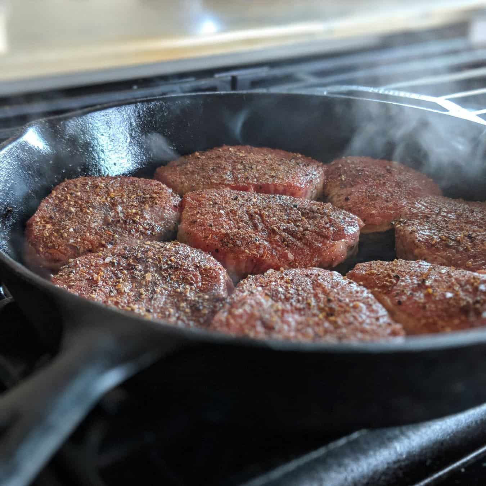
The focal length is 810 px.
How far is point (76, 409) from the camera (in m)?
0.289
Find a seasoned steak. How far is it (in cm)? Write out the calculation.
Pixel: (305, 309)
Opposite edges: (226, 305), (401, 326)
Span in pixels = √((401 − 226)² + (326 − 305)²) = 176 px
Physical span ≈ 8.3 cm
Depth = focal length × physical span ÷ span in pixels = 810 × 8.3 ÷ 176 = 38.2 cm
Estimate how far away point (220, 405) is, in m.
0.334
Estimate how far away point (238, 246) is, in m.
0.456
